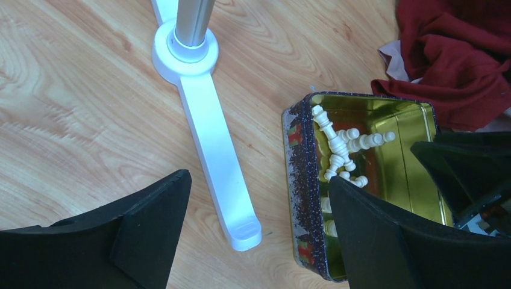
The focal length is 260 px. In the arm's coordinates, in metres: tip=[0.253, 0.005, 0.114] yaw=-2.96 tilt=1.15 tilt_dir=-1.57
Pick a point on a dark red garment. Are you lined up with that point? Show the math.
Dark red garment: at (455, 37)
Spot straight below the gripper: (223, 189)
Gap right in the picture: about 0.271 m
Gap up in the picture: about 0.197 m
Picture right, in the arm's axes = (cos(yaw), sin(yaw)) = (cos(-2.96), sin(-2.96)) = (-0.984, -0.181)
Picture up, in the arm's axes = (-sin(yaw), cos(yaw)) = (0.181, -0.984)
Move = gap right * picture right + gap up * picture up = 0.271 * (-0.984, -0.181) + 0.197 * (0.181, -0.984) = (-0.231, -0.243) m
Target = tip + move = (0.253, 0.005) + (-0.231, -0.243) = (0.022, -0.238) m
Distance to move = sqrt((-0.231)^2 + (-0.243)^2) = 0.335 m
Lined up (within 0.02 m)? 0.335 >= 0.02, so no
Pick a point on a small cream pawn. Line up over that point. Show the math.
Small cream pawn: at (348, 135)
Spot straight below the gripper: (223, 189)
Gap right in the picture: about 0.135 m
Gap up in the picture: about 0.066 m
Picture right, in the arm's axes = (cos(yaw), sin(yaw)) = (cos(-2.96), sin(-2.96)) = (-0.984, -0.181)
Picture up, in the arm's axes = (-sin(yaw), cos(yaw)) = (0.181, -0.984)
Move = gap right * picture right + gap up * picture up = 0.135 * (-0.984, -0.181) + 0.066 * (0.181, -0.984) = (-0.121, -0.089) m
Target = tip + move = (0.253, 0.005) + (-0.121, -0.089) = (0.132, -0.084) m
Distance to move = sqrt((-0.121)^2 + (-0.089)^2) = 0.150 m
Lined up before moving (within 0.02 m)? 0.150 >= 0.02, so no
